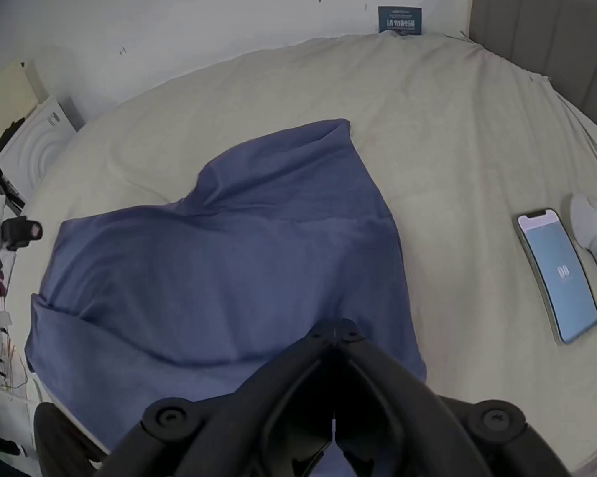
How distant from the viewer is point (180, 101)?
19.93 inches

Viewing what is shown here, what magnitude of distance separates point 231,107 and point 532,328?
1.752 feet

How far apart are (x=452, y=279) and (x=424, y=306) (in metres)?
0.034

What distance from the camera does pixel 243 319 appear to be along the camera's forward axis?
0.204 m

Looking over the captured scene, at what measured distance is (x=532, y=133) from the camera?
19.7 centimetres

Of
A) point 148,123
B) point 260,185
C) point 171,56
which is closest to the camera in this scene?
point 260,185

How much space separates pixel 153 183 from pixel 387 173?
1.116 feet

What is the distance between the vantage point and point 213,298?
216 millimetres

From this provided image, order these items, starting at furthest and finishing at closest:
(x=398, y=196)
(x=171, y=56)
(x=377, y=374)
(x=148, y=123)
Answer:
1. (x=171, y=56)
2. (x=148, y=123)
3. (x=398, y=196)
4. (x=377, y=374)

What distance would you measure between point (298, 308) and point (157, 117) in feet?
1.937

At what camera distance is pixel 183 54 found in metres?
0.737

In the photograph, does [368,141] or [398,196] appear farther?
[368,141]

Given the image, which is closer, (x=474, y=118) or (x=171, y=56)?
(x=474, y=118)

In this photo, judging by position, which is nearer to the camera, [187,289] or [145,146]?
[187,289]

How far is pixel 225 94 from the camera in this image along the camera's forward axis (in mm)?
443

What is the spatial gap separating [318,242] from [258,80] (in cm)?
43.4

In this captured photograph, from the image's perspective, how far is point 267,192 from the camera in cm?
24.8

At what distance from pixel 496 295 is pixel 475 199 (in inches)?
3.99

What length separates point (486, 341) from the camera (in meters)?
0.134

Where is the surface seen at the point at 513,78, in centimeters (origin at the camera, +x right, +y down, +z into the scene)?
(39.8, -30.5, 24.8)

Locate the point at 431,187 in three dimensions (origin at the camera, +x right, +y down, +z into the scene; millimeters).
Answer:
(134, -51, 210)

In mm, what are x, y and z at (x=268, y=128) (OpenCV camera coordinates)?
(-48, -159, 323)

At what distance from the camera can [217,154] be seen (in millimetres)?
321
